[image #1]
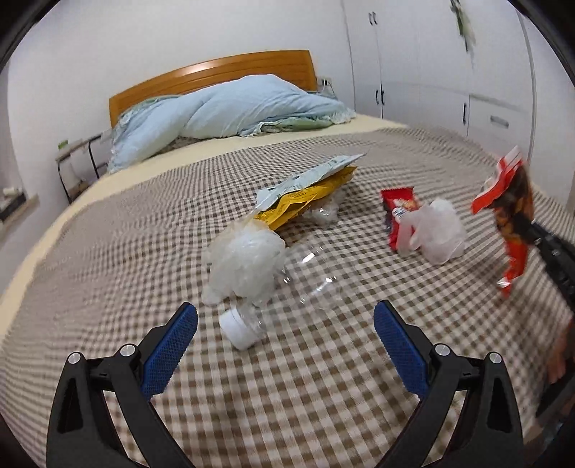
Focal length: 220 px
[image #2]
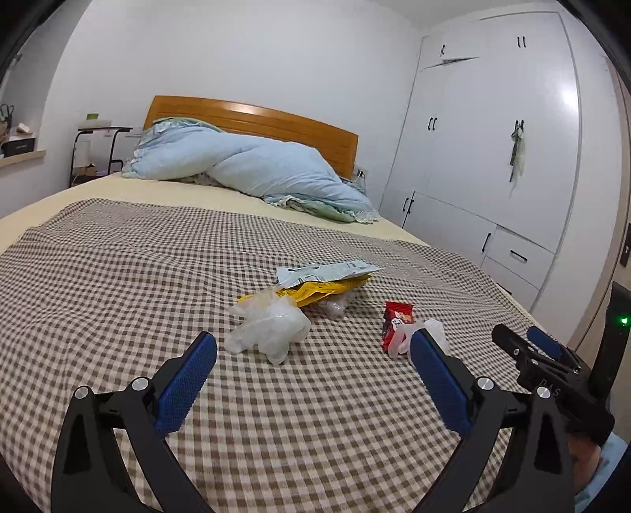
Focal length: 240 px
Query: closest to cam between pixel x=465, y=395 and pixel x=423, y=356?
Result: Of pixel x=423, y=356 and pixel x=465, y=395, the one nearer the lens is pixel x=465, y=395.
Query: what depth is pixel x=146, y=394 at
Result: From the look of it, pixel x=146, y=394 is 5.0 centimetres from the camera.
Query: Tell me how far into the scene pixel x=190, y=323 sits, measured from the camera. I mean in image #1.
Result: Pixel x=190, y=323 has a depth from the camera of 9.3 centimetres.
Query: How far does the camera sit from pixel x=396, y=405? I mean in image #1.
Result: Pixel x=396, y=405 sits 8.6 centimetres from the camera.
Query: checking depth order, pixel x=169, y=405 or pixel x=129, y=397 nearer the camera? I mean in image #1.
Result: Between pixel x=169, y=405 and pixel x=129, y=397, the one closer to the camera is pixel x=129, y=397.
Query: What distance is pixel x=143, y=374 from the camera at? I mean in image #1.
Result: From the look of it, pixel x=143, y=374 is 5.1 centimetres from the camera.
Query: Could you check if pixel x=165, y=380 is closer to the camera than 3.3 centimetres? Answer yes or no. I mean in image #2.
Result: no
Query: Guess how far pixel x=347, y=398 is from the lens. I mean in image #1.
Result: The z-distance from the camera to pixel x=347, y=398 is 9.7 centimetres.
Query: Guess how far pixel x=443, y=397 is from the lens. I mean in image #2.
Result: Pixel x=443, y=397 appears at a camera distance of 6.9 centimetres.
